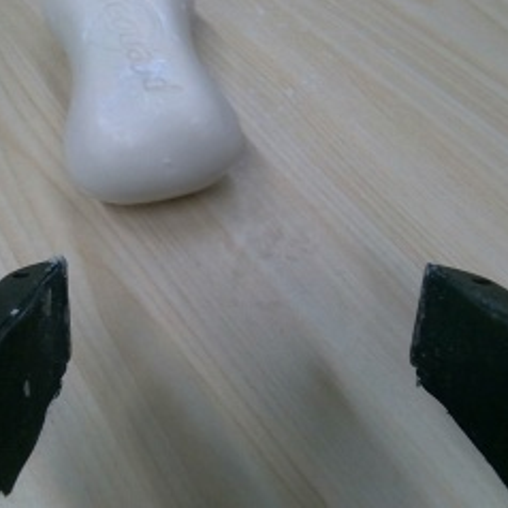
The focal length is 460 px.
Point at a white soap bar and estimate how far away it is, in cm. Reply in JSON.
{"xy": [154, 137], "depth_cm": 12.1}
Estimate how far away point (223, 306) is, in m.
0.134
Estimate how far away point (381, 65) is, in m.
0.171
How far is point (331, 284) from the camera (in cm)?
13.7
